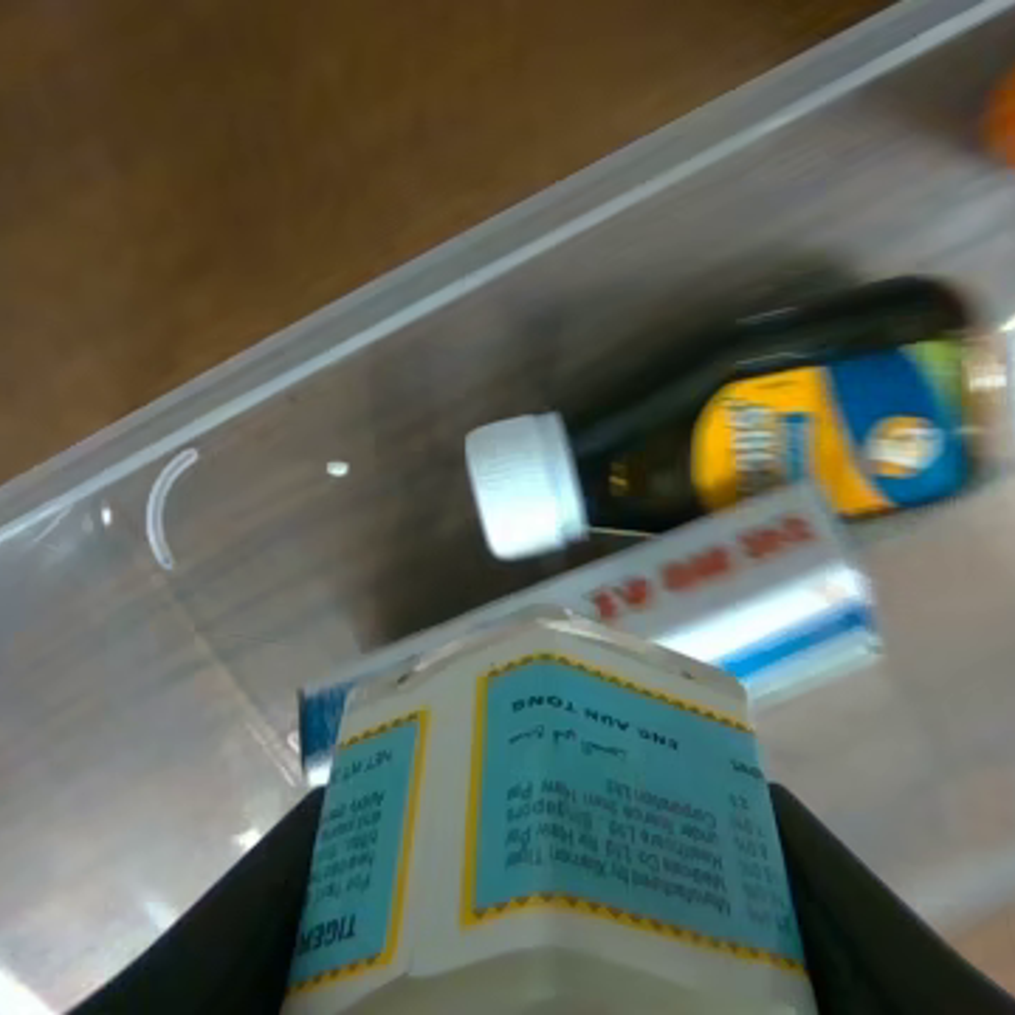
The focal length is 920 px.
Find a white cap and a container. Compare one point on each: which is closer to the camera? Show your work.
White cap: pixel (520, 460), depth ≈ 19.4 cm
Container: pixel (21, 694), depth ≈ 23.3 cm
Depths: 19.4 < 23.3
Closer to the camera: white cap
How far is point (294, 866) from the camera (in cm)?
7.6
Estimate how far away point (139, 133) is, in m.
0.20
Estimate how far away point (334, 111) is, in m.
0.20
